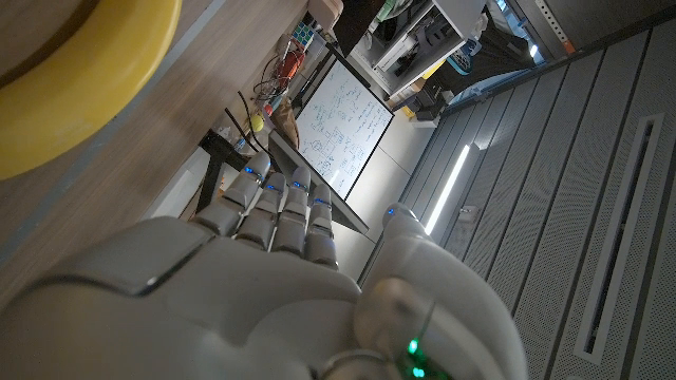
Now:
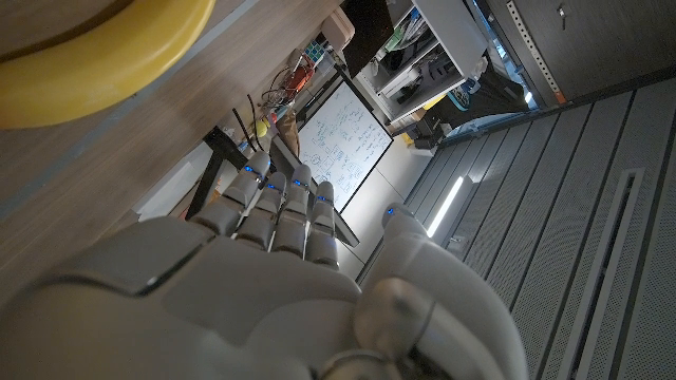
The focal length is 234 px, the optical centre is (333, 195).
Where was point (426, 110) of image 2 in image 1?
[425, 79]
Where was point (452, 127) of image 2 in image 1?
[454, 93]
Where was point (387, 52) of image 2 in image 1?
[379, 22]
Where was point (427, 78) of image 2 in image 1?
[424, 45]
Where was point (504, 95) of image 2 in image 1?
[507, 52]
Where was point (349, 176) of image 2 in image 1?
[352, 158]
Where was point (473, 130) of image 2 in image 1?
[477, 94]
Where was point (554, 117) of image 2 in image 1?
[562, 69]
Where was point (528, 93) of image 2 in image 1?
[533, 46]
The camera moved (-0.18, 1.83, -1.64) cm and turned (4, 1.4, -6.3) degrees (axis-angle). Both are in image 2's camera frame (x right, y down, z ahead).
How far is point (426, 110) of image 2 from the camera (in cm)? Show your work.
Same point in image 1: (425, 79)
Lens distortion: small, but non-square pixels can throw off triangulation
Estimated depth ~ 238.8 cm
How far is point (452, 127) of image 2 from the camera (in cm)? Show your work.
Same point in image 1: (454, 93)
Lens distortion: small, but non-square pixels can throw off triangulation
Estimated depth ~ 261.4 cm
